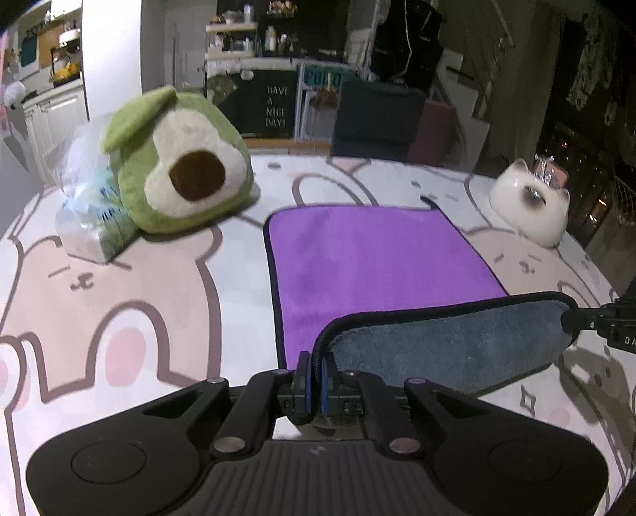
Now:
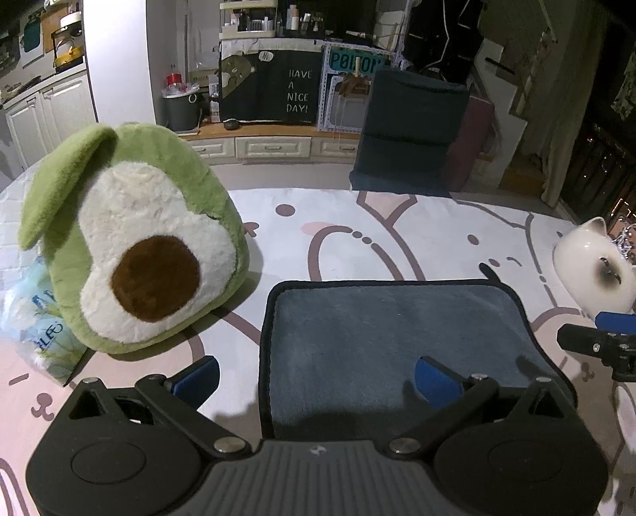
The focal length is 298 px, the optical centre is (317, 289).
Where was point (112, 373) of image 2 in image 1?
[150, 253]
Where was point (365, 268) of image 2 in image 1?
[334, 198]
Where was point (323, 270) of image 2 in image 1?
[304, 197]
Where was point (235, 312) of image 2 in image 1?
[243, 213]
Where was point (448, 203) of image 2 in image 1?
[396, 164]
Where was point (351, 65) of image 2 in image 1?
[324, 80]
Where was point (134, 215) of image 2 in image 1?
[189, 136]
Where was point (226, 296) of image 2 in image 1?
[238, 200]
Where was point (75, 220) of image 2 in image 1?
[151, 134]
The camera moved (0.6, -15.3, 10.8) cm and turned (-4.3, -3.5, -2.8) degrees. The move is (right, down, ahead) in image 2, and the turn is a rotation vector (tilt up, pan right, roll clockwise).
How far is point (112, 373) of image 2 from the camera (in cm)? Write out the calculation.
Same point in image 1: (150, 253)
Lens distortion: too large to triangulate
Depth by eye ≈ 20.9 cm
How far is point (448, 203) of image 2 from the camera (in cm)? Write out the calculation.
Same point in image 1: (396, 164)
Lens distortion: too large to triangulate
Depth by eye ≈ 41.7 cm
